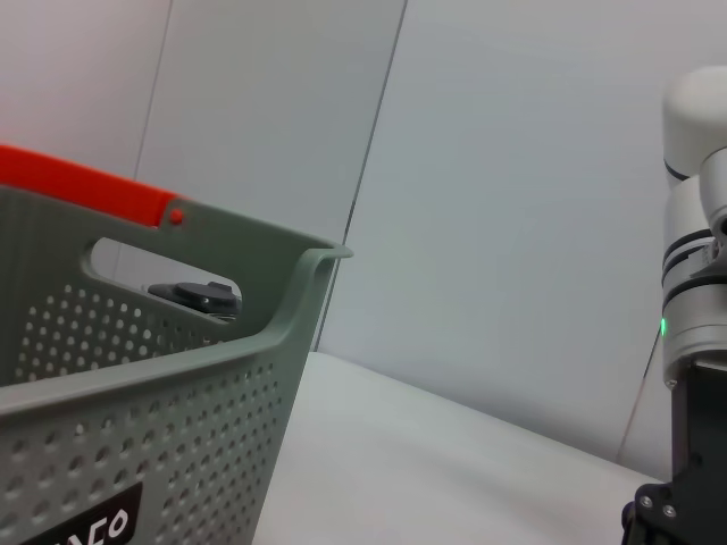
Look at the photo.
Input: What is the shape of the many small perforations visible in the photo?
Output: Small and round
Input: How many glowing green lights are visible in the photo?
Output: There is one glowing green light visible.
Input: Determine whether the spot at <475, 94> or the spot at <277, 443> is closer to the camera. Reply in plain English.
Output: From the camera's viewpoint, the closer of the spot at <475, 94> and the spot at <277, 443> is the spot at <277, 443>.
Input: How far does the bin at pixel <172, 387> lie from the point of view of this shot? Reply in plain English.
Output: Measured from the camera, the bin at pixel <172, 387> is 225 mm away.
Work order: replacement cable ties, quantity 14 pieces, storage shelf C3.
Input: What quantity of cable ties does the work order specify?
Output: The work order specifies 14 pieces.
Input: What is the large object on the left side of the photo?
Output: It is a grey plastic basket with a red handle.
